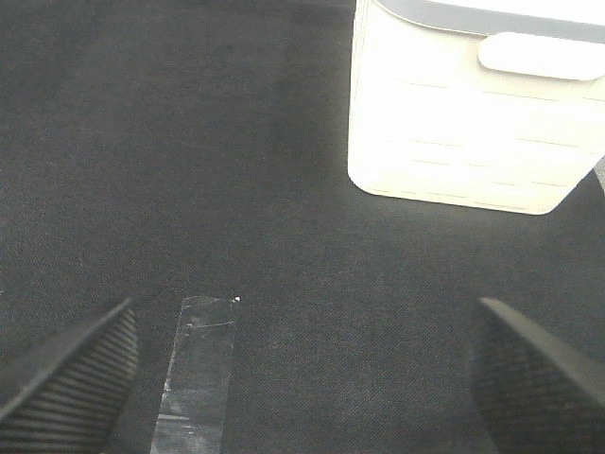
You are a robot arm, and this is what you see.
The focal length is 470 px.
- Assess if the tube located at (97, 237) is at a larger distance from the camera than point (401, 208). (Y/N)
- The camera can't see the tube from here.
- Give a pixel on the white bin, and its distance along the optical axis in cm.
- (472, 113), 36.9 centimetres
